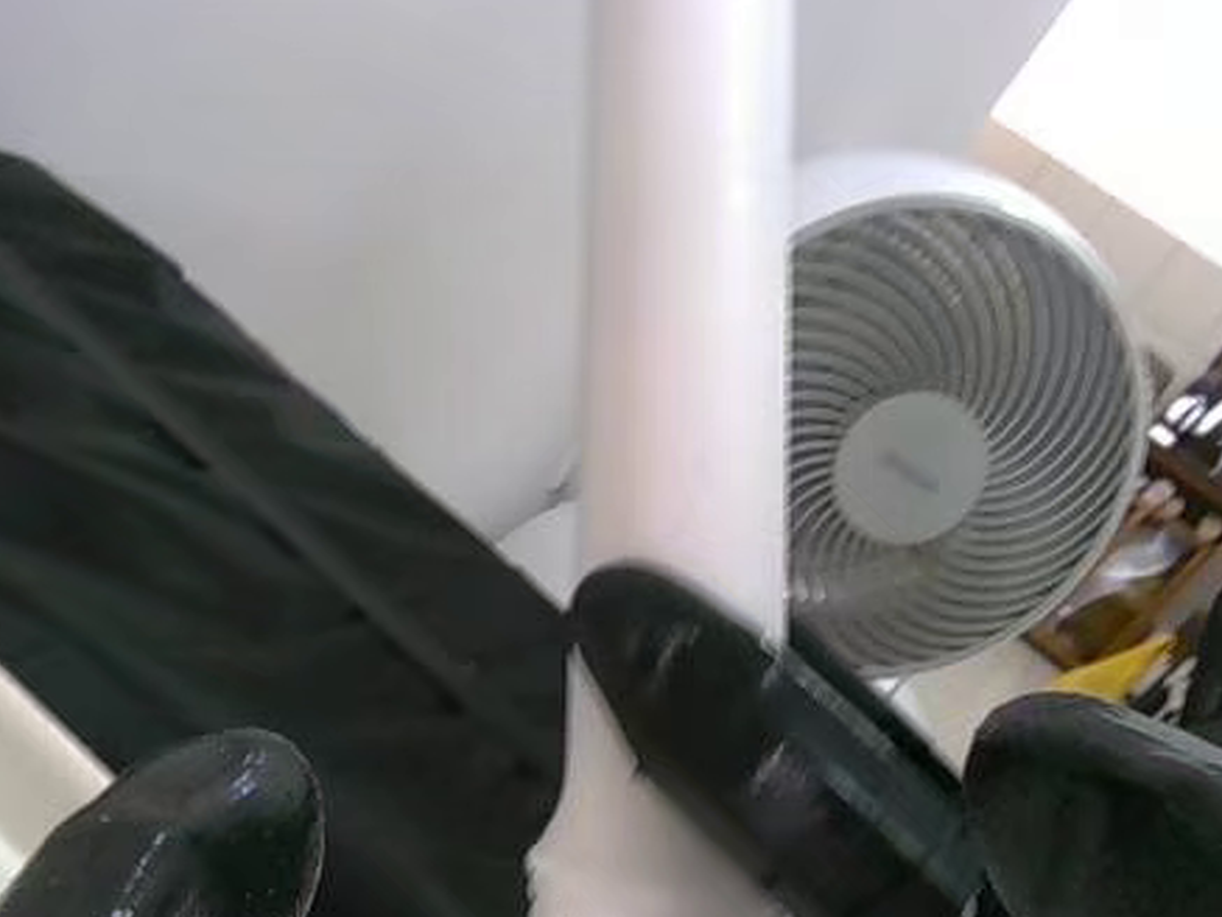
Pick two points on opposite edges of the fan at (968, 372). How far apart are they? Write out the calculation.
Actual size ≈ 24.8 cm
Opposite edges: (968, 169), (968, 652)
Size in the image = 652 - 169 = 483 px
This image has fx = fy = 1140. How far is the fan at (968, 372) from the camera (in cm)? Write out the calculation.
Depth = focal length * actual size / size in the image = 1140 * 24.8 / 483 = 58.5 cm
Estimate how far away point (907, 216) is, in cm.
51.4
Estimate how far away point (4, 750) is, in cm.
23.8
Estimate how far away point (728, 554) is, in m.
0.20
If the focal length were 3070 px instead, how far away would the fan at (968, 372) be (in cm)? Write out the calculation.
Depth = focal length * actual size / size in the image = 3070 * 24.8 / 483 = 157.6 cm
